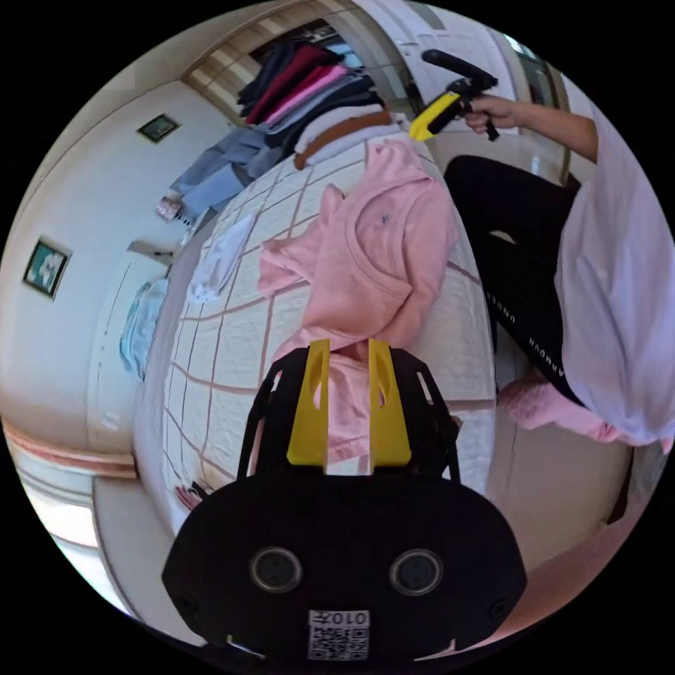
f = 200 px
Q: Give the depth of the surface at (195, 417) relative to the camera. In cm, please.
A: That's 52.3 cm.
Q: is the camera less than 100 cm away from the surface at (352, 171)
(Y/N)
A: Y
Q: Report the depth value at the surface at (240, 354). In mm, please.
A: It's 455 mm away.
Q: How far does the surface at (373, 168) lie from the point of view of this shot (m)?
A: Close to 0.319 m.
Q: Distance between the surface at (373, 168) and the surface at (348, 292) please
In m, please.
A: The distance is about 0.309 m.
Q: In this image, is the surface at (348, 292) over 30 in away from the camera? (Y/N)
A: N
